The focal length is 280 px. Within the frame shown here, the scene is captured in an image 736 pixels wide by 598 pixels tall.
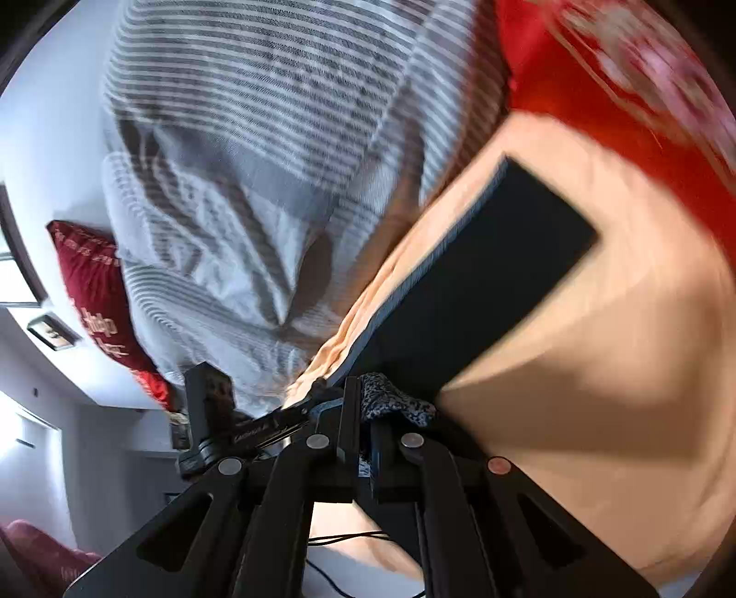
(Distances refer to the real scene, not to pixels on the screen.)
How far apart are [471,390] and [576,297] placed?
0.129m

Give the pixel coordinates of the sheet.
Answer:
(598, 368)

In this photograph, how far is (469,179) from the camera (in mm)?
274

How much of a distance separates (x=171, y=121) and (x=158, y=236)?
20.3 centimetres

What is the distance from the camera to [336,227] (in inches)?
14.45

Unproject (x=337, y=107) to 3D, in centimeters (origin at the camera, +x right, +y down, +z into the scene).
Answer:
(-2.5, -20.9, 23.2)

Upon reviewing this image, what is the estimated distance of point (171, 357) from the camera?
2.391 ft

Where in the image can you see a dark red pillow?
[97,285]

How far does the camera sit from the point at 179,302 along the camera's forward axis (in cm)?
54.0

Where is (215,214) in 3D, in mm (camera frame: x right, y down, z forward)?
(-204, -138, 339)

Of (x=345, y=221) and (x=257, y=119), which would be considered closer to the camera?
(x=257, y=119)

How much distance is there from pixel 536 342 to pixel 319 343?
0.475 meters

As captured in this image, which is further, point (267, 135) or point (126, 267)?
point (126, 267)

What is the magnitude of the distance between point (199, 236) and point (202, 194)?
0.080 metres

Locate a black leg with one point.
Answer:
(483, 276)

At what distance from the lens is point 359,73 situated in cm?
20.1

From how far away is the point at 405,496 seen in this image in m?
0.071

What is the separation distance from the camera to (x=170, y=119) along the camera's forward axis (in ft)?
0.759

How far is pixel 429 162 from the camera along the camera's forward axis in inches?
11.25

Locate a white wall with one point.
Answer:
(46, 437)

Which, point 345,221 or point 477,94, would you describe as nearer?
point 477,94
